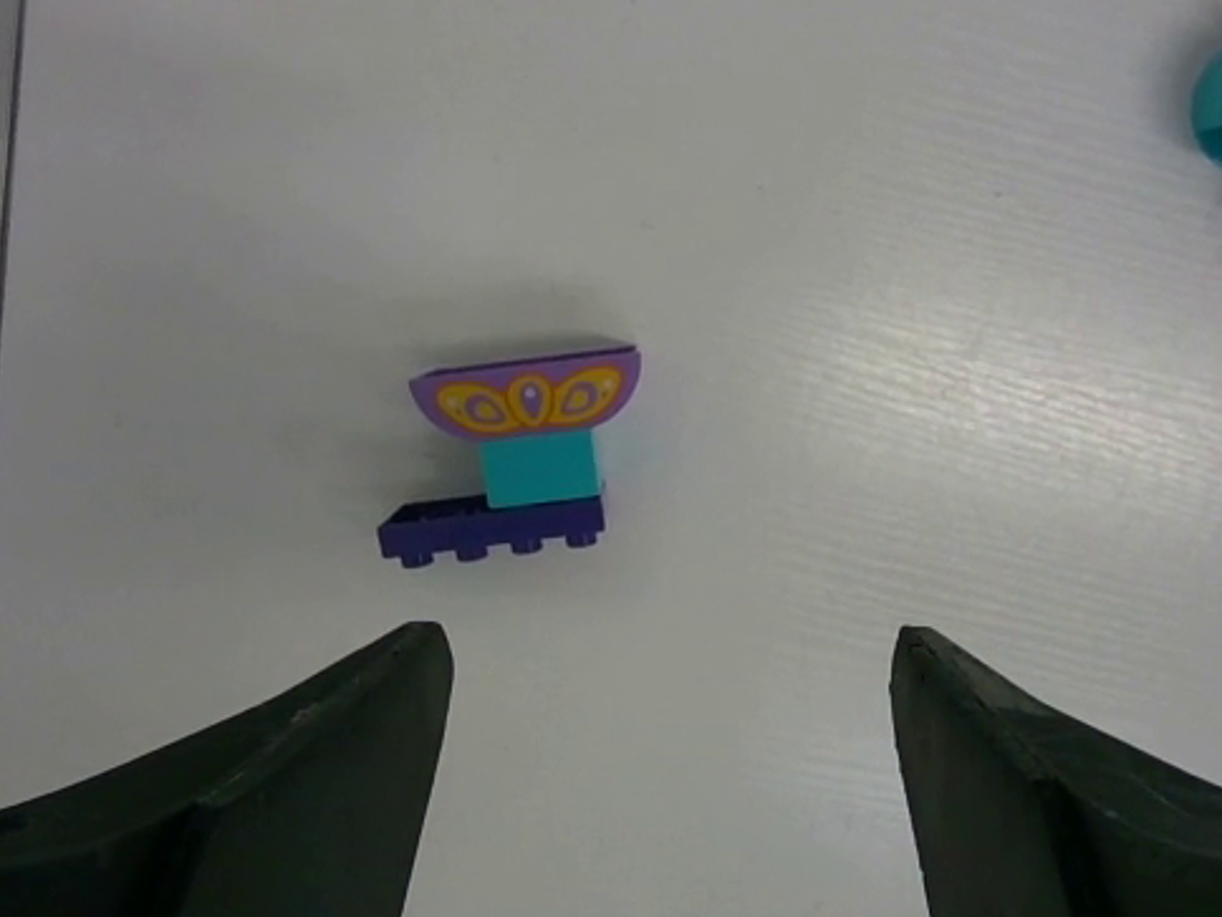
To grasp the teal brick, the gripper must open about 2 centimetres.
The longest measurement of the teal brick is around 3 centimetres.
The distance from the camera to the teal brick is 27 centimetres.
